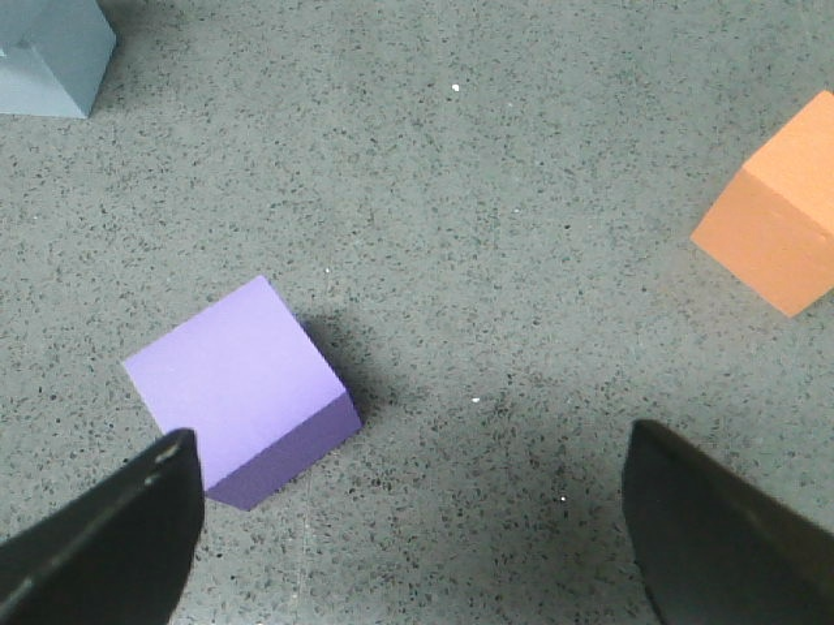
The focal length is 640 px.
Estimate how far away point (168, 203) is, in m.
0.335
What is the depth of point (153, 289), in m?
0.315
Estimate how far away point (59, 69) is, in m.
0.331
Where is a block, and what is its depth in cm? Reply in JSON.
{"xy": [239, 376], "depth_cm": 23.6}
